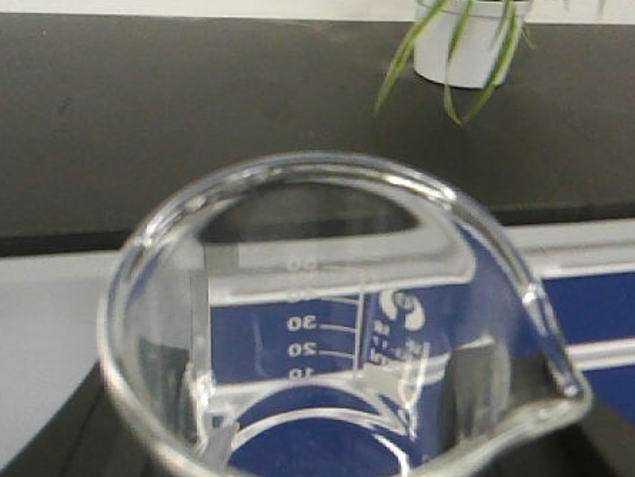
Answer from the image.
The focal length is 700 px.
Question: Find a wide matte black benchtop. Give the pixel, then the depth in centimetres.
Answer: 52,120, 82.9 centimetres

